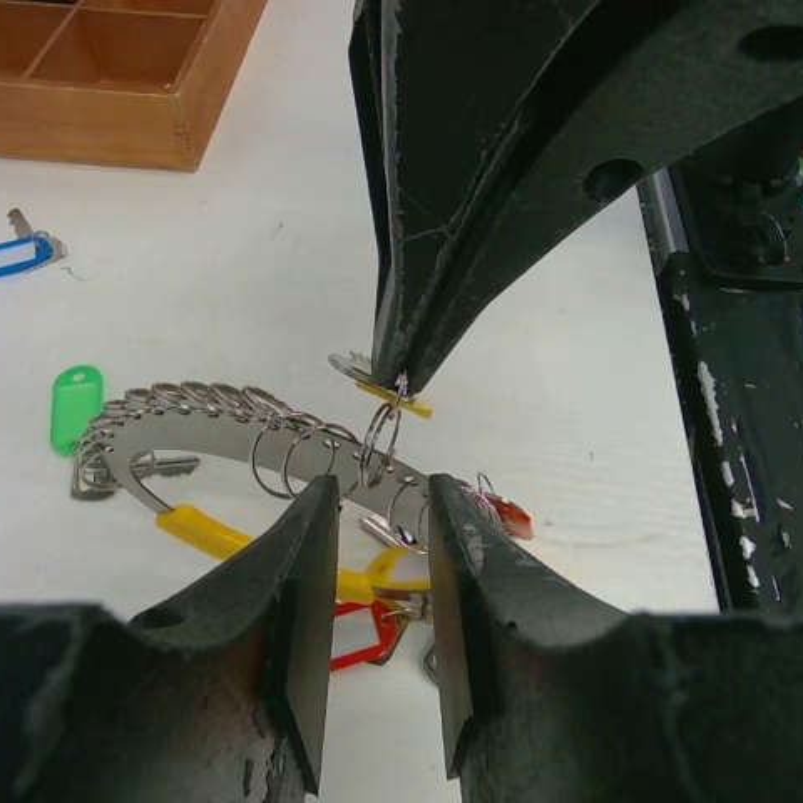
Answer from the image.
Counting pixel columns from the left edge, does the wooden compartment tray at (x=86, y=62) come after the middle column? -> no
From the camera's view, which way would the green-tagged key at (x=77, y=385) have to be slid to move it away from the gripper, right or left? -> left
If I widen the canvas only on the side opposite where the green-tagged key at (x=77, y=385) lies relative to the gripper, do I extend the right or left edge? -> right
